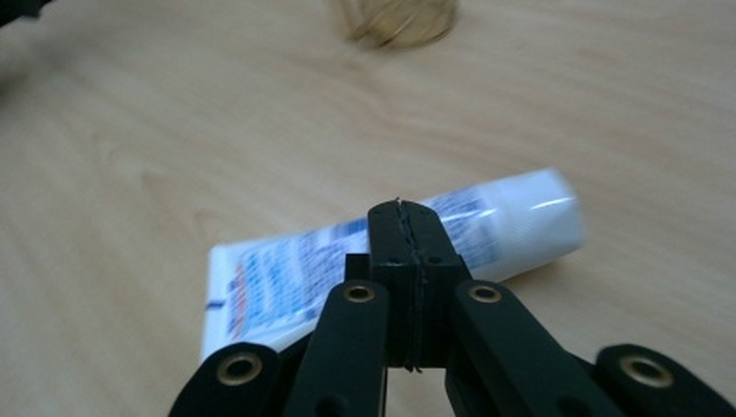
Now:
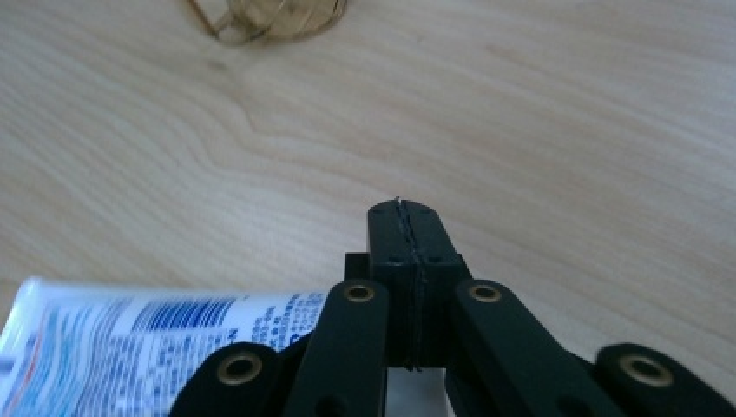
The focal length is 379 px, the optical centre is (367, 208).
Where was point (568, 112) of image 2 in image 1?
[657, 101]
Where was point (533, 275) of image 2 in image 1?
[632, 220]
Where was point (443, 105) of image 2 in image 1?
[546, 95]
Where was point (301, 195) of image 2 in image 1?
[432, 158]
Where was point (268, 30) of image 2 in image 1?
[393, 39]
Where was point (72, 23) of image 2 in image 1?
[233, 36]
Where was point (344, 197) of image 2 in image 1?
[468, 160]
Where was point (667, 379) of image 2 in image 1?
on the gripper
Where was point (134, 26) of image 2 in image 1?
[282, 37]
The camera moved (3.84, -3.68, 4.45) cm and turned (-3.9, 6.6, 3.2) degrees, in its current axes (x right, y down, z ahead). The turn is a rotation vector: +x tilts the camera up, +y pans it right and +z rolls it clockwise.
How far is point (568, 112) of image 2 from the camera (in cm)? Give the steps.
Match in image 1: (657, 101)
Lens distortion: small
With the camera's turn undone = (657, 101) rotated by (3.9, -6.6, -3.2) degrees = (592, 68)
Shift in y = 68 − 112 = -44 px
Pixels from centre = 68 − 208 = -140 px
Depth = (focal length × move down − pixels from centre × move ahead) / shift = (379 × (-3.68) − (-140) × 4.45) / (-44) = (-1394.72 − (-623)) / (-44) = -771.72 / (-44) = 17.5 cm
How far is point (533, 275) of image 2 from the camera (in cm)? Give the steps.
Match in image 1: (632, 220)
Lens distortion: small
With the camera's turn undone = (632, 220) rotated by (3.9, -6.6, -3.2) degrees = (571, 182)
Shift in y = 182 − 275 = -93 px
Pixels from centre = 182 − 208 = -26 px
Depth = (focal length × move down − pixels from centre × move ahead) / shift = (379 × (-3.68) − (-26) × 4.45) / (-93) = (-1394.72 − (-115.7)) / (-93) = -1279.02 / (-93) = 13.8 cm
